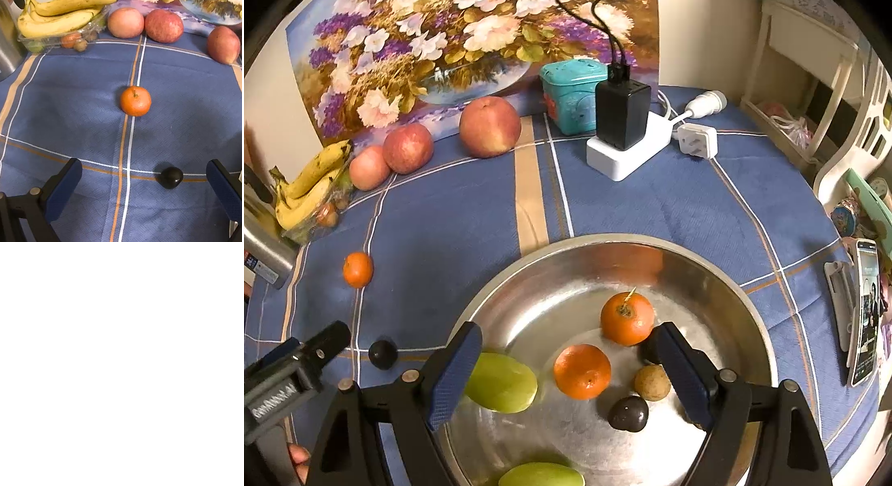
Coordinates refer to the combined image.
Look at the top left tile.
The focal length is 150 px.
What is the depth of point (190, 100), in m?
0.216
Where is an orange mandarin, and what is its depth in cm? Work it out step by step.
Position in the image: (135, 101)
Opposite edges: (119, 101), (151, 101)
Size in the image = 151 - 119 = 32 px
True size ≈ 3.9 cm
Distance from the camera = focal length · true size / size in the image = 150 · 3.9 / 32 = 18.3 cm
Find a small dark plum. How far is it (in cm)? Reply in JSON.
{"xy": [170, 177], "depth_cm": 14.9}
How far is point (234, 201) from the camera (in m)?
0.063
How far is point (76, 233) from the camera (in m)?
0.123
